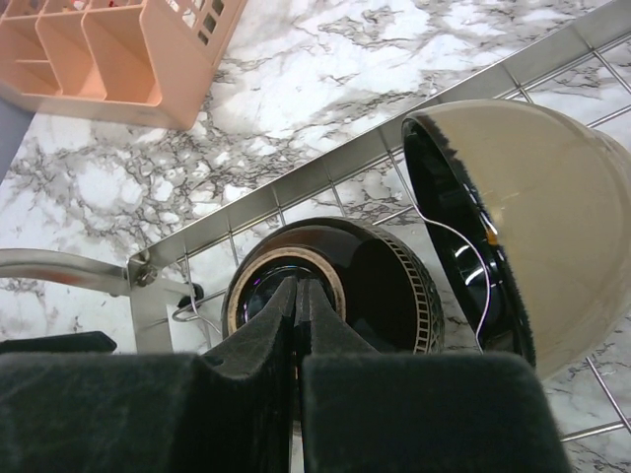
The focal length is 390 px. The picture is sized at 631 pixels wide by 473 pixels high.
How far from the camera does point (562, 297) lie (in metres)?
0.105

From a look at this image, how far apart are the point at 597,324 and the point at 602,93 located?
0.192 meters

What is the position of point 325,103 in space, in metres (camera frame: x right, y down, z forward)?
(0.007, -0.110, 0.318)

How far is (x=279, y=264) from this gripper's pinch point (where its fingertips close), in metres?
0.021

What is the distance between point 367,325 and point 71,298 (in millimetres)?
342

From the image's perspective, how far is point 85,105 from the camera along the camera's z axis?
1.349ft

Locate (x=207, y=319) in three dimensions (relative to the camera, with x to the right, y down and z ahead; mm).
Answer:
(-85, 63, 302)

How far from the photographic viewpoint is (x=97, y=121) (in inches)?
17.59

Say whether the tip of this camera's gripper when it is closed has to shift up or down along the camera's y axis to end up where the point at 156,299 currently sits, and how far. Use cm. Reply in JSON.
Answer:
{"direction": "down", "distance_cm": 2.3}

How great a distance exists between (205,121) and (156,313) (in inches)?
7.76

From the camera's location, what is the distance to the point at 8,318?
405 mm

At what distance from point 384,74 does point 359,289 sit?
0.695 feet

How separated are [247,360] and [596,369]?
0.203 m

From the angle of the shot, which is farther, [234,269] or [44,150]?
[44,150]

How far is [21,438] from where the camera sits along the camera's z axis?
3.0 centimetres

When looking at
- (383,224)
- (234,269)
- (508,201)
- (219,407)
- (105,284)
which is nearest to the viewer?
(219,407)

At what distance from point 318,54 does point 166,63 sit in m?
0.133

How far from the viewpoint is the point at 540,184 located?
4.26 inches

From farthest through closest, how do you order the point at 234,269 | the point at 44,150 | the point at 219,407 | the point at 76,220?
1. the point at 44,150
2. the point at 76,220
3. the point at 234,269
4. the point at 219,407

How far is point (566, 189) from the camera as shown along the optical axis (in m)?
0.109

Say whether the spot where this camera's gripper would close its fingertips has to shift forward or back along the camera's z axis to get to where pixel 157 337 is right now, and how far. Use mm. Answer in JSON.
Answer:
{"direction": "forward", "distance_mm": 104}

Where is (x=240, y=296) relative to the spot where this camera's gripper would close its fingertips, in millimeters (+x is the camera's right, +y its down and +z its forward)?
(-27, 7, 20)

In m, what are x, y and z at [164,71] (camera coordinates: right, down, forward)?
(-0.133, -0.145, 0.334)

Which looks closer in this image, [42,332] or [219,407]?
[219,407]

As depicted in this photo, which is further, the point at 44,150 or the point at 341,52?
the point at 44,150

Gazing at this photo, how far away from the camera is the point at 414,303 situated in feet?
0.534

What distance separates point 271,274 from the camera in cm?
16.7
